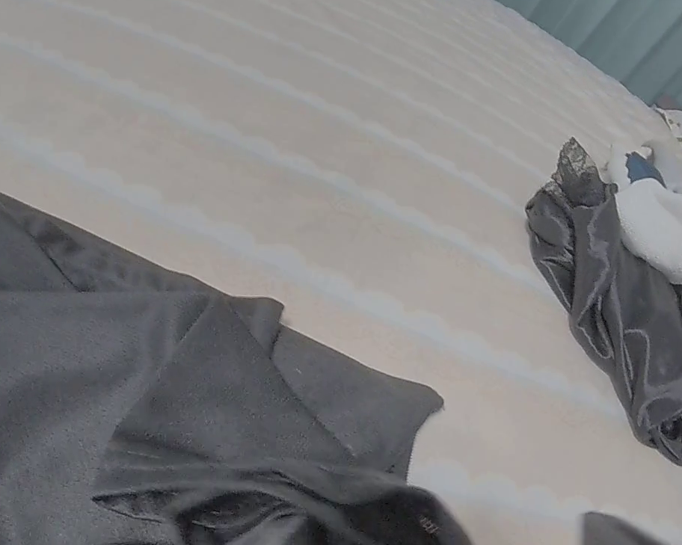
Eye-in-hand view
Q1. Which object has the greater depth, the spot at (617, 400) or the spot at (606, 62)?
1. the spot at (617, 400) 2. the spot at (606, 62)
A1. 2. the spot at (606, 62)

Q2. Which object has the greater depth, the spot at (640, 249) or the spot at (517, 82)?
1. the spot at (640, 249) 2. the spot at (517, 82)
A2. 2. the spot at (517, 82)

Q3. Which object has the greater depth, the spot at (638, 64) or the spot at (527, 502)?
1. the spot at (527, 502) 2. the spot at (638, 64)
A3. 2. the spot at (638, 64)

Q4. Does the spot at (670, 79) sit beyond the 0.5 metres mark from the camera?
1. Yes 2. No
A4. 1. Yes

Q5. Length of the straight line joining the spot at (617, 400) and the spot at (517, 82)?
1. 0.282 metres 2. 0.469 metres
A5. 2. 0.469 metres

